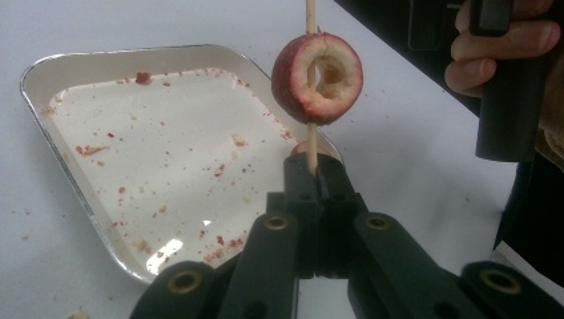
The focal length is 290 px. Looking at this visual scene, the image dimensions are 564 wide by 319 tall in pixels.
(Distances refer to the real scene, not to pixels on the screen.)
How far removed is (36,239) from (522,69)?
22.8 centimetres

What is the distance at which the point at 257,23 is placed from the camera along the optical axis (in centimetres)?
32.6

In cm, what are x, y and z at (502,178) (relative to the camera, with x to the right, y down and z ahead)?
(26.0, 2.3, 33.5)

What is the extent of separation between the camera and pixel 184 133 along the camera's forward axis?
0.589ft

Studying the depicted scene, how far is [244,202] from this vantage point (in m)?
0.17

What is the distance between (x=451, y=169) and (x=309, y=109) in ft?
0.89

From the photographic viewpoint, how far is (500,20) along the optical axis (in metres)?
0.11

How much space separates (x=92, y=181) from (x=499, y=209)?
349mm

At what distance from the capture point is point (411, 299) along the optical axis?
0.05m

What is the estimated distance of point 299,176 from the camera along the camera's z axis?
0.311ft

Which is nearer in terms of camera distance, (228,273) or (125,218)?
(228,273)

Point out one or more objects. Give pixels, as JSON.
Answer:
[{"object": "thin wooden skewer", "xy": [310, 142]}]

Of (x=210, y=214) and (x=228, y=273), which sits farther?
(x=210, y=214)

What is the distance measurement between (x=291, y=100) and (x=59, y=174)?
12.4 centimetres

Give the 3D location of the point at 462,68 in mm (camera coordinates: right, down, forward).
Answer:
(92, -46, 144)

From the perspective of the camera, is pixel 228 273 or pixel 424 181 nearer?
pixel 228 273

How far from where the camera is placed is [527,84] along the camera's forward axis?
0.14 meters

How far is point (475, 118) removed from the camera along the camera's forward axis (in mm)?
427
